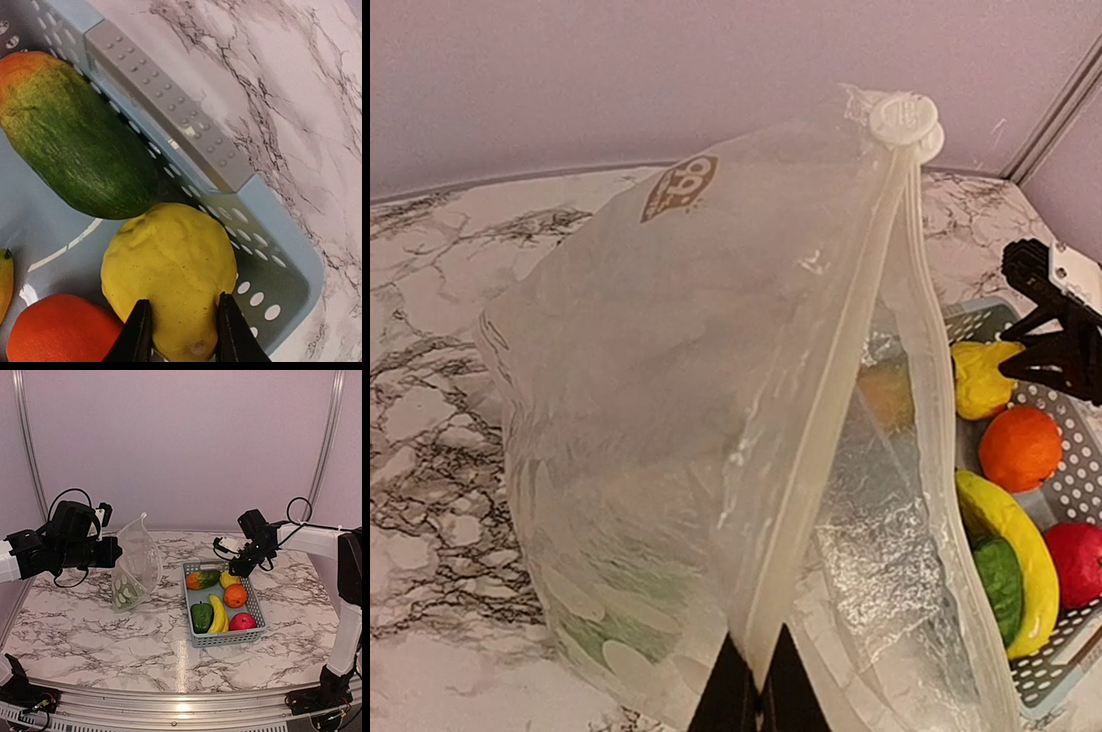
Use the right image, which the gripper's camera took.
From the viewpoint of this photo, the point at column 401, row 31 is 31.5 centimetres away.
The vector from the point at column 999, row 616 to the point at column 788, row 115 has a length of 54.2 centimetres.
From where the picture was taken, the point at column 1096, row 501 is about 36.4 centimetres away.
The distance between the lens and the point at column 788, row 115 is 54.8 centimetres.
Of the pair the point at column 999, row 616 and the point at column 1073, row 423, the one farther out is the point at column 1073, row 423.
